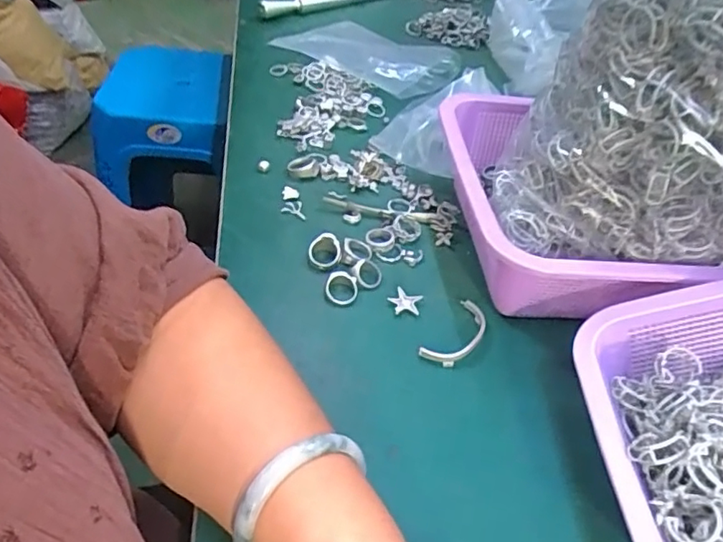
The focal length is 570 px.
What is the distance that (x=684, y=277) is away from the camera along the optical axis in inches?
13.97

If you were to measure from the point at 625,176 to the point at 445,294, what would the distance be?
14.5 centimetres

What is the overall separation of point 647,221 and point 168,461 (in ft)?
0.99

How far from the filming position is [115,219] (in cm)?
26.4

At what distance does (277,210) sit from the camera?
1.540ft

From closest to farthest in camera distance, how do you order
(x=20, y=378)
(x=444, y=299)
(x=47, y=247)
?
(x=20, y=378) < (x=47, y=247) < (x=444, y=299)

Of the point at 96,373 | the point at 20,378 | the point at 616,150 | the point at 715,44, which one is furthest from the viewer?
the point at 616,150

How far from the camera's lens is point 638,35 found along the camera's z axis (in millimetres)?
310

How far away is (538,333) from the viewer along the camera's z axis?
0.41 metres

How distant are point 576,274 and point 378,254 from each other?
15.5 centimetres

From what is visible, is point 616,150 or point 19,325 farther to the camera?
point 616,150

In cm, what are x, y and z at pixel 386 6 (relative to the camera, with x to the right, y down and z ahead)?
(3.6, -38.4, 82.8)

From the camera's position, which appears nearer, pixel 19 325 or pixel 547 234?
pixel 19 325

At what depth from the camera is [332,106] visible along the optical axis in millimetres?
582

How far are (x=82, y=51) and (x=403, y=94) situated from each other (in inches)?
58.49

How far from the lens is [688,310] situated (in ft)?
1.12

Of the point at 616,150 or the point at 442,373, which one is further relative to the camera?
the point at 442,373

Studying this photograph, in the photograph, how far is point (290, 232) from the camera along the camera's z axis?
0.45m

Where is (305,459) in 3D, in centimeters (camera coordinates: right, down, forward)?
(-2.4, 8.0, 24.3)

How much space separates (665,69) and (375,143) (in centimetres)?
27.6

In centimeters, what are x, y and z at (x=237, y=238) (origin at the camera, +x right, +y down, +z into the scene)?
(-9.7, -2.5, 44.6)

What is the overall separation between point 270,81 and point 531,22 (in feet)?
0.98

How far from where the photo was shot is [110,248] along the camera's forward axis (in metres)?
0.26
